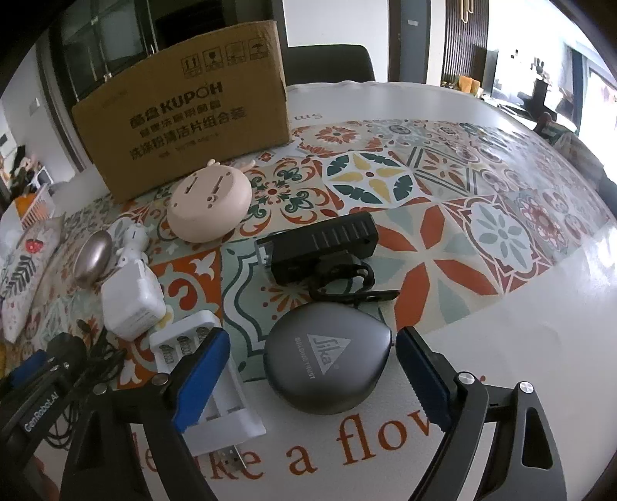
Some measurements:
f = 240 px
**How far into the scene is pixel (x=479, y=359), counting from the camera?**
approx. 4 in

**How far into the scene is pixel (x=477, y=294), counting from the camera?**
approx. 5 in

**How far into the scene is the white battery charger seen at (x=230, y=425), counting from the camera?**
approx. 3 in

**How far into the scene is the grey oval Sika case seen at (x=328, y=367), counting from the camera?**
approx. 4 in

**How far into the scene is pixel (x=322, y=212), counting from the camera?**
approx. 7 in

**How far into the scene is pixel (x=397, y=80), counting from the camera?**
approx. 100 in

